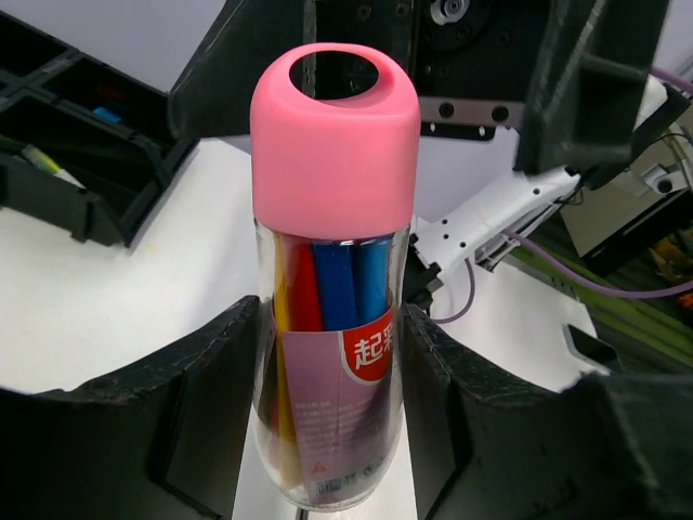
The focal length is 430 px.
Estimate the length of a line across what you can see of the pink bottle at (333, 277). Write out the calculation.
Physical size ≈ 3.8 cm
Edges: (261, 277), (402, 277)
Apparent size = 402 − 261 = 141 px
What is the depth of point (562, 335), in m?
0.854
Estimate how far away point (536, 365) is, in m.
0.749
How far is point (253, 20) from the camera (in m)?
0.133
